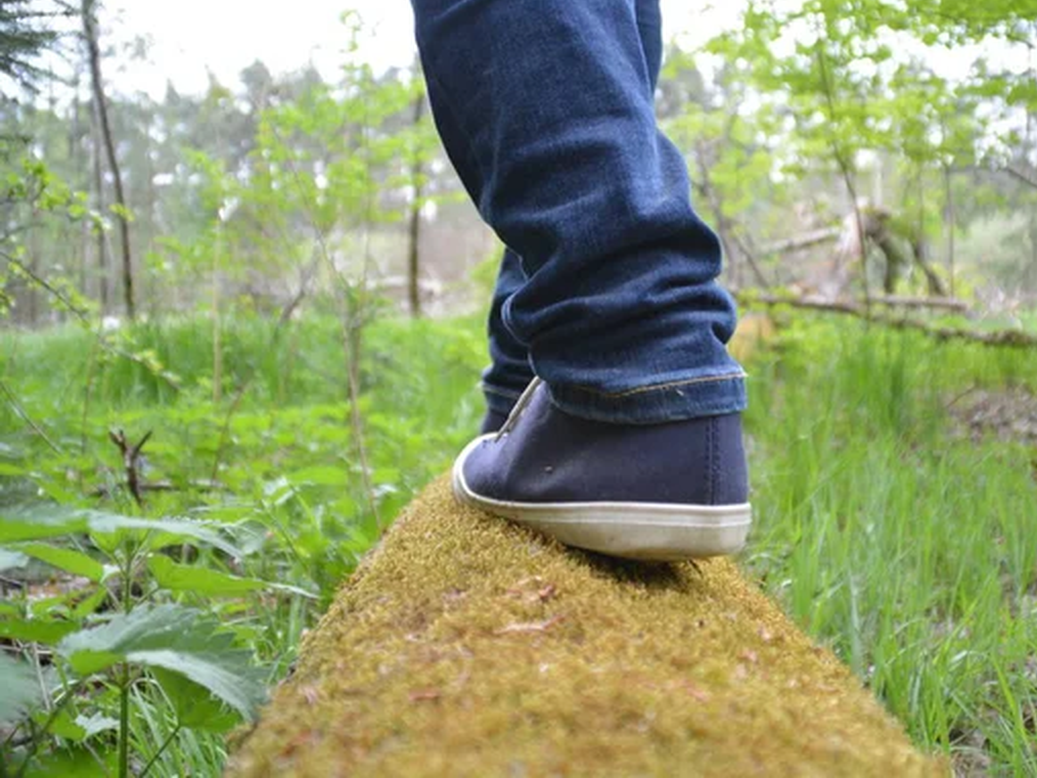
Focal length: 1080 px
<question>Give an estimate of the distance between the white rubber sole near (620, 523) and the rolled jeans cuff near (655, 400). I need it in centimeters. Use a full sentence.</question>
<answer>The straight-line distance between the white rubber sole near (620, 523) and the rolled jeans cuff near (655, 400) is 8.3 cm.</answer>
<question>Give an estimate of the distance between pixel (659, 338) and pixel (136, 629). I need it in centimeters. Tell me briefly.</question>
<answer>The straight-line distance between pixel (659, 338) and pixel (136, 629) is 35.5 cm.</answer>
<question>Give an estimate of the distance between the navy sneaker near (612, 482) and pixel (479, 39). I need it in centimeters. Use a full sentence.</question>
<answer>The straight-line distance between the navy sneaker near (612, 482) and pixel (479, 39) is 30.5 cm.</answer>
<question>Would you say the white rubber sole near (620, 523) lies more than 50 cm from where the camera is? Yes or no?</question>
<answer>Yes.</answer>
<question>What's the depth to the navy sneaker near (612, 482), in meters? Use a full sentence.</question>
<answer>Looking through the camera, the navy sneaker near (612, 482) is about 0.713 m away.</answer>
